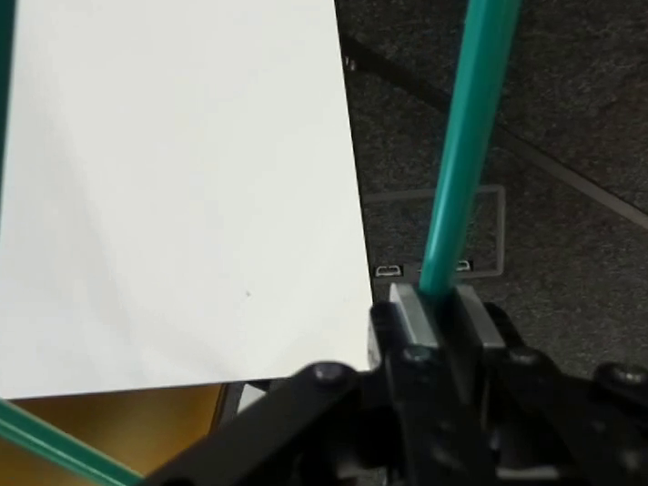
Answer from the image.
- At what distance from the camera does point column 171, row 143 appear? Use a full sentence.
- Point column 171, row 143 is at a depth of 18.7 inches.
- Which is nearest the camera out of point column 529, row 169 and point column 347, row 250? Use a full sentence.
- Between point column 529, row 169 and point column 347, row 250, the one that comes first in depth is point column 347, row 250.
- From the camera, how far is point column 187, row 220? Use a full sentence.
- The distance between the lens and point column 187, row 220 is 19.8 inches.
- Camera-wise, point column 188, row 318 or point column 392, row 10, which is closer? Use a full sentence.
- Between point column 188, row 318 and point column 392, row 10, the one that comes first in depth is point column 188, row 318.
